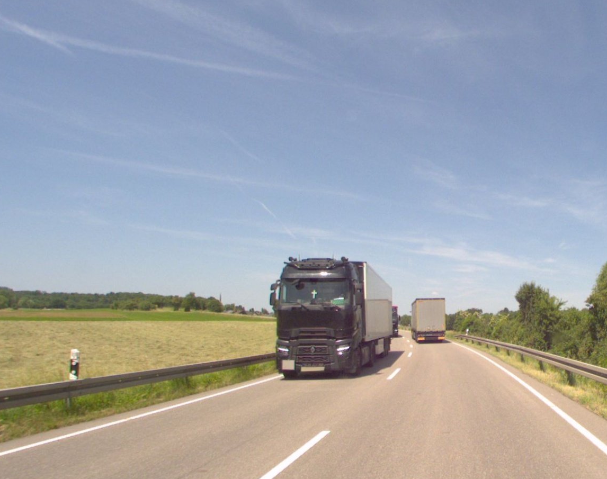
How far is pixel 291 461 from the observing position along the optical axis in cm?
596

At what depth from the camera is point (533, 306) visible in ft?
121

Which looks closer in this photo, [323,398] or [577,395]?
[577,395]

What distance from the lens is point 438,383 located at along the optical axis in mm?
13070

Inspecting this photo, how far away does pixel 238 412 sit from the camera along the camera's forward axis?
10144 mm

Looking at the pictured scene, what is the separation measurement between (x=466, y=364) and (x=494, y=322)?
128 ft

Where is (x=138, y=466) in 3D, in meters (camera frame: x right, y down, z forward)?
(-1.82, 2.57, 6.32)

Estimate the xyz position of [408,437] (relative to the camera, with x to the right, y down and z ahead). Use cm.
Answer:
(141, 269, 674)

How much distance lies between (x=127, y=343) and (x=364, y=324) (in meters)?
59.2

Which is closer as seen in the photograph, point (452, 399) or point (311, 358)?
point (452, 399)

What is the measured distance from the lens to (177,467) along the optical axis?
6101mm

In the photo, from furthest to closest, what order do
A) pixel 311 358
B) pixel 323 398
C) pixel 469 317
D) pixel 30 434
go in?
pixel 469 317
pixel 311 358
pixel 323 398
pixel 30 434

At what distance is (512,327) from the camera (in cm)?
4384

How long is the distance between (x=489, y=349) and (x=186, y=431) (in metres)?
23.4

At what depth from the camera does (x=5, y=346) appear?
6066 centimetres

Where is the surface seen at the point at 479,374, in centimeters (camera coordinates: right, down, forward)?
(549, 414, 1522)

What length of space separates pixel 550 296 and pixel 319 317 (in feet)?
92.3

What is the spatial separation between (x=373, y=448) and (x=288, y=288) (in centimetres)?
1207

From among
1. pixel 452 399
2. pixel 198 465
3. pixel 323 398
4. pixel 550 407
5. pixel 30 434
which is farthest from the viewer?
pixel 323 398

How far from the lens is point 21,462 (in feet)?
23.0

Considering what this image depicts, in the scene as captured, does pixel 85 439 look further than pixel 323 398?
No

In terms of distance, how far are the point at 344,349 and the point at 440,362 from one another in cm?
659

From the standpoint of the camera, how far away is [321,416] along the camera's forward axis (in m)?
9.03
